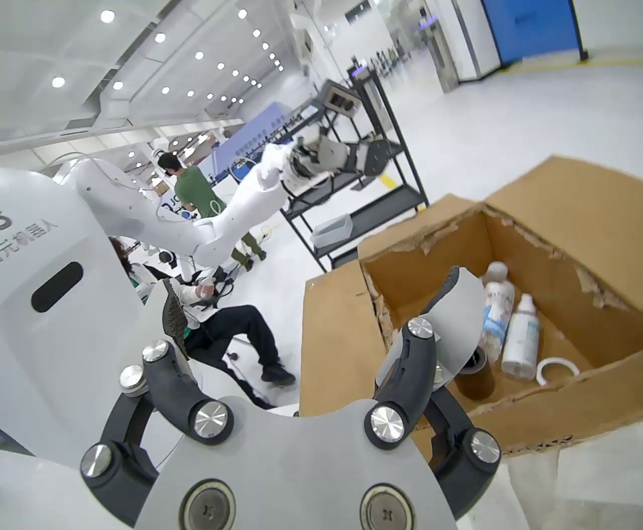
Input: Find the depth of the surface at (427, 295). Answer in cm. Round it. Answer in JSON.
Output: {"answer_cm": 51}
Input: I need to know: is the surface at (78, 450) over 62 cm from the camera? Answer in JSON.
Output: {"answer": false}
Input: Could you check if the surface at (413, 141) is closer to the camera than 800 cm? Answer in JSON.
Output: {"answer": true}
